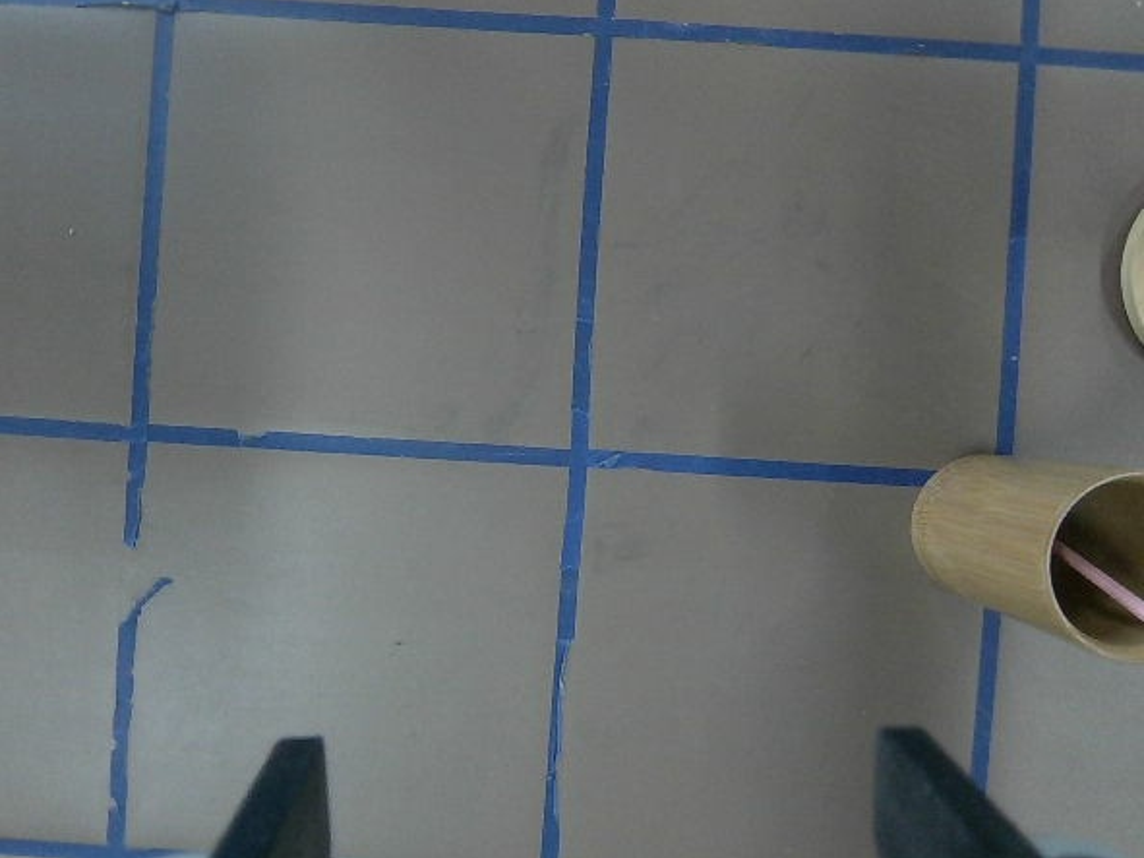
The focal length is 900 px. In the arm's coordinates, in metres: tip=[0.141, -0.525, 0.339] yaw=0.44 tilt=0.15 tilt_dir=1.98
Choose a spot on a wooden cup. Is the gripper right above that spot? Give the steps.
Wooden cup: pixel (1036, 551)
Spot straight below the gripper: (550, 555)
Error right in the image ≈ 0.203 m
Error up in the image ≈ 0.011 m
Image right, in the arm's axes = (cos(yaw), sin(yaw)) = (cos(0.44), sin(0.44)) = (0.905, 0.426)
Image up, in the arm's axes = (-sin(yaw), cos(yaw)) = (-0.426, 0.905)
Move = error right * image right + error up * image up = 0.203 * (0.905, 0.426) + 0.011 * (-0.426, 0.905) = (0.179, 0.096) m
Goal = tip + move = (0.141, -0.525) + (0.179, 0.096) = (0.320, -0.429) m
Distance to move = sqrt(0.179^2 + 0.096^2) = 0.203 m
Lined up (within 0.02 m)? 0.203 >= 0.02, so no
